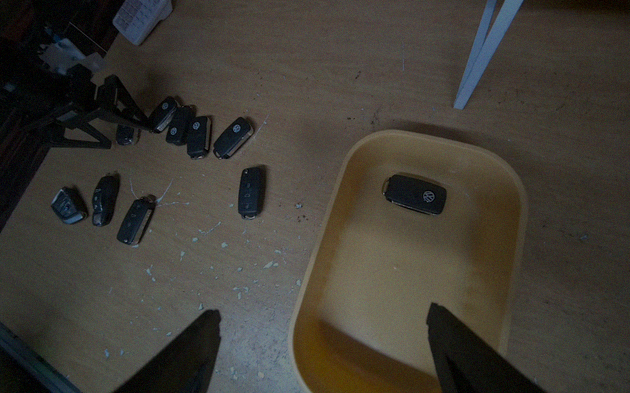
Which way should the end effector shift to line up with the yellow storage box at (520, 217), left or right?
right
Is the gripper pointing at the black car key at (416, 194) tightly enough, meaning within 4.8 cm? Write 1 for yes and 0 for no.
0
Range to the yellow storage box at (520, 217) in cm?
19.1
